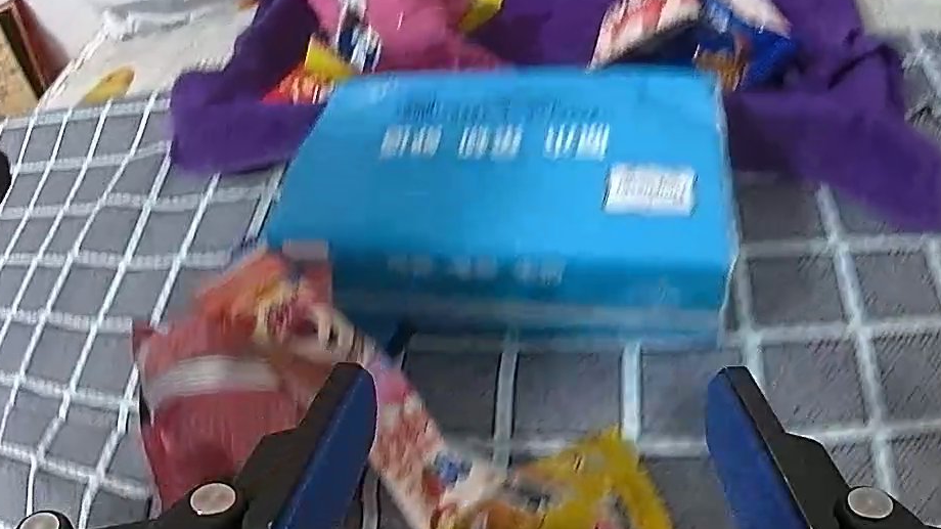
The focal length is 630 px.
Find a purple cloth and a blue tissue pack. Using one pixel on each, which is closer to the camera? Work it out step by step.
Purple cloth: at (832, 125), depth ≈ 23.4 cm
Blue tissue pack: at (525, 199), depth ≈ 19.3 cm
Comparison: 19.3 < 23.4
Answer: blue tissue pack
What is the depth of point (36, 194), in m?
0.326
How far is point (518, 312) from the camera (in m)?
0.210
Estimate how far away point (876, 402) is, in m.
0.189
